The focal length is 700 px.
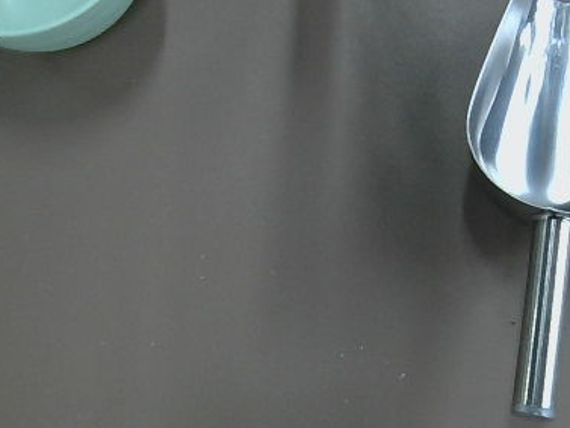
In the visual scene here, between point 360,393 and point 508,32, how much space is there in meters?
0.21

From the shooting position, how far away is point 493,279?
362 mm

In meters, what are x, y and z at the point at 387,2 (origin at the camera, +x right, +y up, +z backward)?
(0.061, 0.124, -0.415)

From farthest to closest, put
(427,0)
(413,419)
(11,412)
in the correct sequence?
1. (427,0)
2. (11,412)
3. (413,419)

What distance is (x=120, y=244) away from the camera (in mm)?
400

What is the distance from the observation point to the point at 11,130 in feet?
1.41

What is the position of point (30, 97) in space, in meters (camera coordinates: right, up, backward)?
(-0.149, 0.068, -0.434)

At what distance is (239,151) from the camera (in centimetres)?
40.4

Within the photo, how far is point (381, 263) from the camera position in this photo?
1.225ft

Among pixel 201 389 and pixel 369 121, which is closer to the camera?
pixel 201 389

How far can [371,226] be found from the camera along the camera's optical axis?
38.0 cm

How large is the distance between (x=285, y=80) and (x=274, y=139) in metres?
0.04

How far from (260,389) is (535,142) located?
0.19m

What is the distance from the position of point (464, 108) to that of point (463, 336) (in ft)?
0.42

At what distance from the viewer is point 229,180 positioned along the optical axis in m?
0.40

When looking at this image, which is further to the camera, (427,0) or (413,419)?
(427,0)

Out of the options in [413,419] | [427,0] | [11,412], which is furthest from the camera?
[427,0]

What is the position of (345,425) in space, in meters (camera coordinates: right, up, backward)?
(0.031, -0.109, -0.353)

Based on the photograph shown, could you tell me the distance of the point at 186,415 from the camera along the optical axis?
1.208 ft

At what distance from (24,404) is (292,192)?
0.604ft

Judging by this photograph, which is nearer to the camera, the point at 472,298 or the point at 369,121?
the point at 472,298

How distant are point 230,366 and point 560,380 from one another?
17.2 centimetres

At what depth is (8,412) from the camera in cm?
38.4
